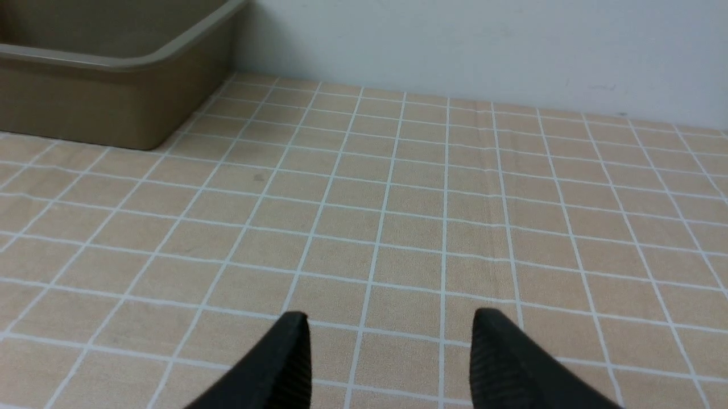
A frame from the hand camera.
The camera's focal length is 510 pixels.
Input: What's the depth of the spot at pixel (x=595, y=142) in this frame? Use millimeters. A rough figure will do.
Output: 512
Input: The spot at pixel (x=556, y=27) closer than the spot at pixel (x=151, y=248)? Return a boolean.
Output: False
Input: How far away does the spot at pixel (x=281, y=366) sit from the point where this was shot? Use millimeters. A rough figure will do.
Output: 89
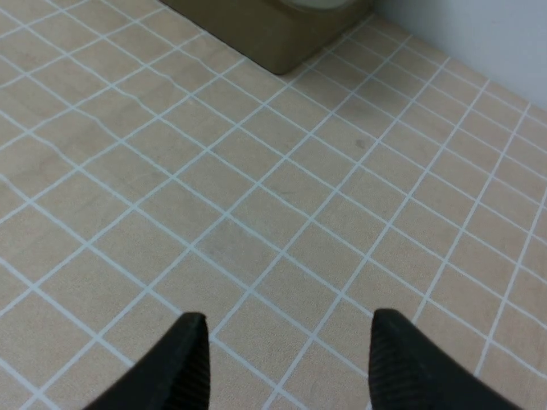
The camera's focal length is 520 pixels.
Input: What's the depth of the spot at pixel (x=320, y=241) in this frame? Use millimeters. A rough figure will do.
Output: 361
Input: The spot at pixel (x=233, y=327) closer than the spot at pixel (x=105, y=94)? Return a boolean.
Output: True
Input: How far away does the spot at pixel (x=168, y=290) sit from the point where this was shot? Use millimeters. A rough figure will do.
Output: 310
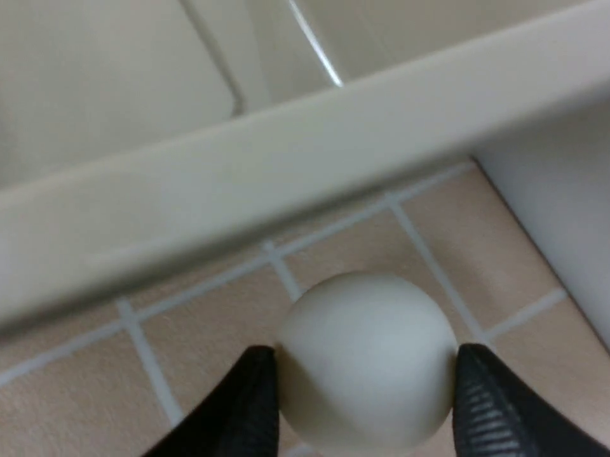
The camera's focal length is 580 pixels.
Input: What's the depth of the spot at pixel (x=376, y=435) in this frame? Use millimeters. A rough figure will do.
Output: 106
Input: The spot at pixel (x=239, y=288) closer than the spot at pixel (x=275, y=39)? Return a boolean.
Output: True
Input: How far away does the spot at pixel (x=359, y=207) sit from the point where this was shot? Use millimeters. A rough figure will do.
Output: 162
